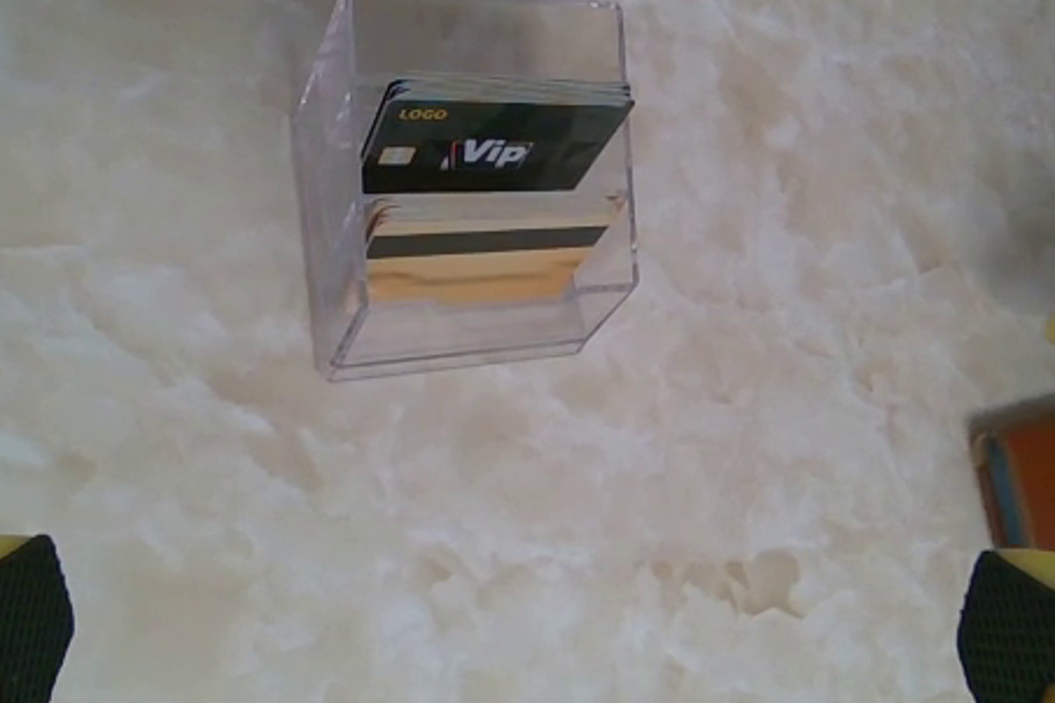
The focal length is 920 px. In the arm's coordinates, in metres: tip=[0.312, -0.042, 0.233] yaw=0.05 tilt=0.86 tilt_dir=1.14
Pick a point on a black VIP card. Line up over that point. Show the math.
Black VIP card: pixel (432, 145)
Going straight down, the gripper lands at: (165, 538)
Offset right in the picture ~ 0.061 m
Offset up in the picture ~ 0.123 m
Picture right, in the arm's axes = (cos(yaw), sin(yaw)) = (cos(0.05), sin(0.05)) = (0.999, 0.050)
Picture up, in the arm's axes = (-sin(yaw), cos(yaw)) = (-0.050, 0.999)
Move = offset right * picture right + offset up * picture up = 0.061 * (0.999, 0.050) + 0.123 * (-0.050, 0.999) = (0.055, 0.126) m
Target = tip + move = (0.312, -0.042) + (0.055, 0.126) = (0.367, 0.084) m
Distance to move = sqrt(0.055**2 + 0.126**2) = 0.137 m
Lined up to begin with (within 0.02 m)? 0.137 >= 0.02, so no
